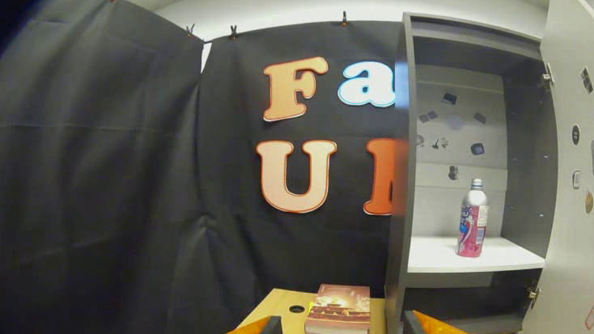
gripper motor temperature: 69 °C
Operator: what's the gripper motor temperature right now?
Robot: 69 °c
Operator: What's the 3D distance the shelved bottle near (472, 218) to pixel (375, 94)? Spell it out.
Robot: Seventy-one centimetres.
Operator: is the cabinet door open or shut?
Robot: it's open
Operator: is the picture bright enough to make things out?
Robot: yes, it's well lit and the main things are easy to see.
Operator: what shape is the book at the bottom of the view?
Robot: it's a flat rectangular block.
